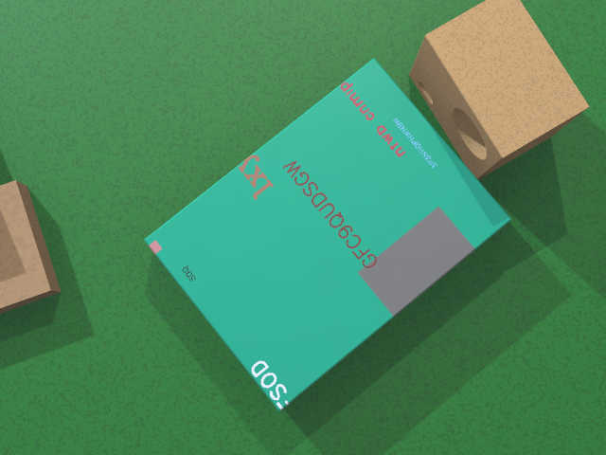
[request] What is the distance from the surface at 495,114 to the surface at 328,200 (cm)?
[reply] 10.1 cm
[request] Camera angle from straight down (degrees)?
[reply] 7 deg
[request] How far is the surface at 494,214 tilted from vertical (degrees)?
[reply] 90 deg
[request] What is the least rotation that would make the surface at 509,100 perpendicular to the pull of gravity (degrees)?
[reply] 0 deg
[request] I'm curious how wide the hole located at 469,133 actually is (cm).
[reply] 3.3 cm
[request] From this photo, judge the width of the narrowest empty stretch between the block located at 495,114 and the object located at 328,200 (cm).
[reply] 0.7 cm
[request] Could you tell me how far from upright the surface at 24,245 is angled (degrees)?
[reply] 90 deg
